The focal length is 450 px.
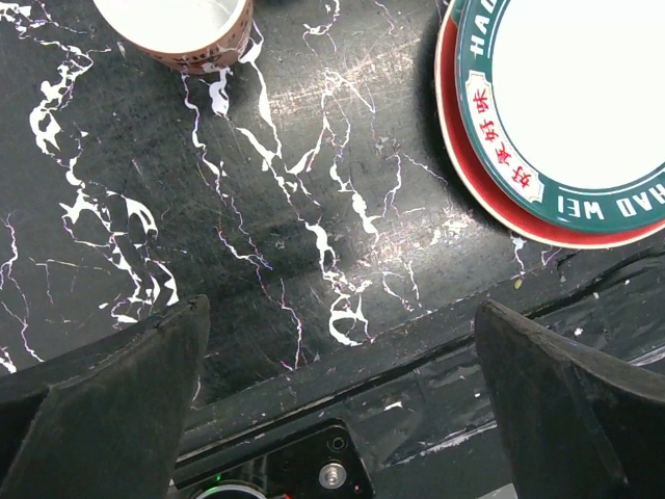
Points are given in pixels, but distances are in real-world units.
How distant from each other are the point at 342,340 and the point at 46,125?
0.23 m

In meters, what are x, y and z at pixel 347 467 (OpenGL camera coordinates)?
(0.011, -0.160, -0.326)

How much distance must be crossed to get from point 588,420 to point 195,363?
4.28 inches

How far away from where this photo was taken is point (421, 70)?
293 millimetres

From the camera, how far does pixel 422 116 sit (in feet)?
0.97

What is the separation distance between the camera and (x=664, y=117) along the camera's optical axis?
0.28 metres

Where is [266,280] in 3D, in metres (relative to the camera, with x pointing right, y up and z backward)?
(-0.044, -0.021, -0.304)

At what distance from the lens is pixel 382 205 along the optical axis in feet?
1.00

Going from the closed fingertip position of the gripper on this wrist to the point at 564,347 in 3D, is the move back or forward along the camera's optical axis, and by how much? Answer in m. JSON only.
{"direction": "back", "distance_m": 0.052}

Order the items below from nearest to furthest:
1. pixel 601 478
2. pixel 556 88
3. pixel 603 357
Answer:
pixel 601 478
pixel 603 357
pixel 556 88

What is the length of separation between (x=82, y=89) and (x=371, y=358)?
255 mm

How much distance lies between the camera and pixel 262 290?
0.30 metres

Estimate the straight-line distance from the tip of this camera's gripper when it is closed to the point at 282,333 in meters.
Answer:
0.17

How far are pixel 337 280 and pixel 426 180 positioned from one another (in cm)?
9.1

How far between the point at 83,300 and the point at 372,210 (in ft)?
0.65

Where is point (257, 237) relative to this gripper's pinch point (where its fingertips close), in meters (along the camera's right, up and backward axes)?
(-0.052, 0.027, -0.150)

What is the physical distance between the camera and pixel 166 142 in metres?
0.28

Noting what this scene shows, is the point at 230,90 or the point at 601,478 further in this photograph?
the point at 230,90

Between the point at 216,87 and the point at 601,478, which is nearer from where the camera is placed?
the point at 601,478

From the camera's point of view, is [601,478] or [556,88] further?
[556,88]

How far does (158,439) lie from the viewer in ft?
0.37

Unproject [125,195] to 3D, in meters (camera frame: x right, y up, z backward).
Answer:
(-0.131, 0.034, -0.288)

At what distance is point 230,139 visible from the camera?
0.946ft

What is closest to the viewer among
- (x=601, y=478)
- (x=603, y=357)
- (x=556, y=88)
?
(x=601, y=478)

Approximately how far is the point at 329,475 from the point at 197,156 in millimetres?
242

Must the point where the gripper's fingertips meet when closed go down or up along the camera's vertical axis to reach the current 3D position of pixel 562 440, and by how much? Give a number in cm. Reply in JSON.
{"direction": "down", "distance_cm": 1.9}

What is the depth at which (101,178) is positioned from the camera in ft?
0.93
